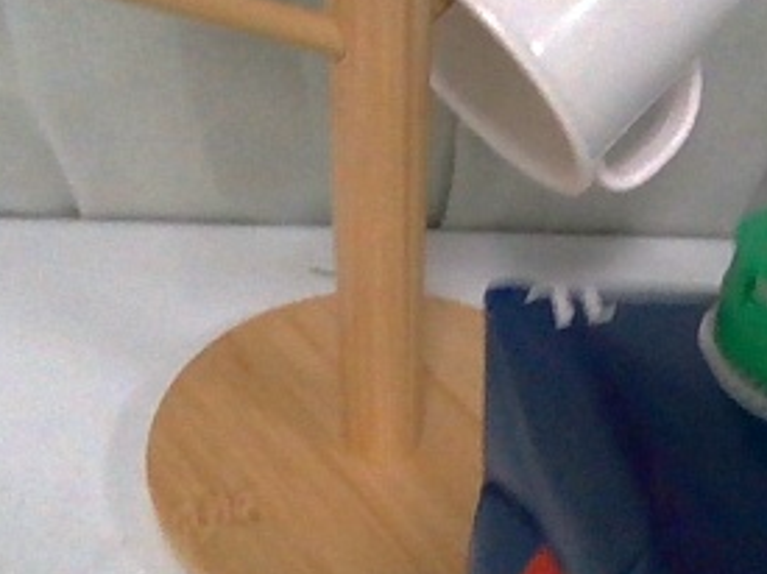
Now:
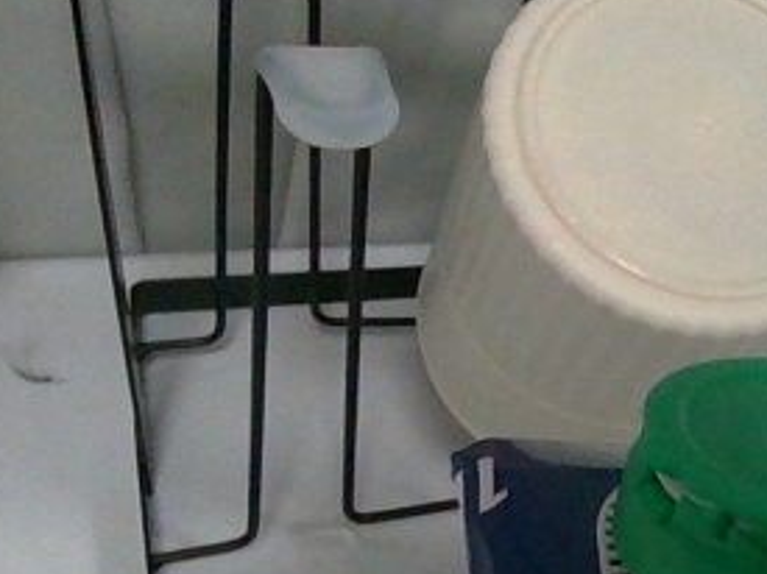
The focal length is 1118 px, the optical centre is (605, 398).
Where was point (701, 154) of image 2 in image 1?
out of view
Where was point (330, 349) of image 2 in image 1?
out of view
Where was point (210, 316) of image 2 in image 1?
out of view
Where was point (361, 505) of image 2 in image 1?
out of view
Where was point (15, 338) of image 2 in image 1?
hidden
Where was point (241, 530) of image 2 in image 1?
out of view
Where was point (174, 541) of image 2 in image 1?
out of view
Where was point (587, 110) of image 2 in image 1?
out of view
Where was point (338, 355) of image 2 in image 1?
out of view
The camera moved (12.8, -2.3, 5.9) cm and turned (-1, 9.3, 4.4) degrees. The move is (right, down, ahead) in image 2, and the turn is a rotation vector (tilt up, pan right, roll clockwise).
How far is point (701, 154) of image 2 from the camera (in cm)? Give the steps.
In image 1: out of view, so can't triangulate
Depth by eye ≈ 18.9 cm
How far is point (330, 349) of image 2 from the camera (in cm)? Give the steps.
In image 1: out of view, so can't triangulate
Depth by eye ≈ 35.0 cm
